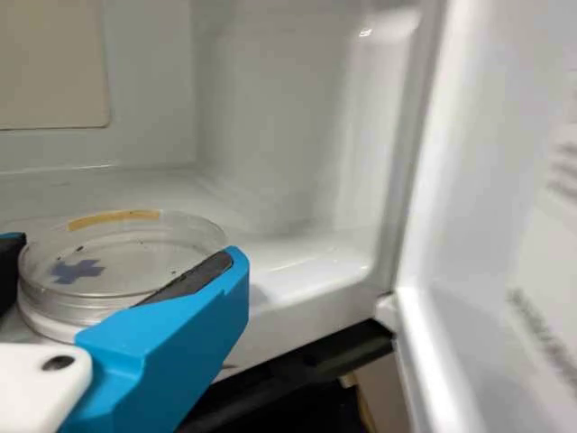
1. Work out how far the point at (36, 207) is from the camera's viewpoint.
around 28.7 centimeters
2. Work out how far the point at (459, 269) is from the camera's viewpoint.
around 16.2 centimeters
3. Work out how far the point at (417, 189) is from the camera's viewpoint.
around 18.6 centimeters
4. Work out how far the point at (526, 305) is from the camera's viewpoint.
around 9.9 centimeters
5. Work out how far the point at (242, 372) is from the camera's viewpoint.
around 21.3 centimeters
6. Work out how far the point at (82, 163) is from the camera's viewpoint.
around 37.3 centimeters
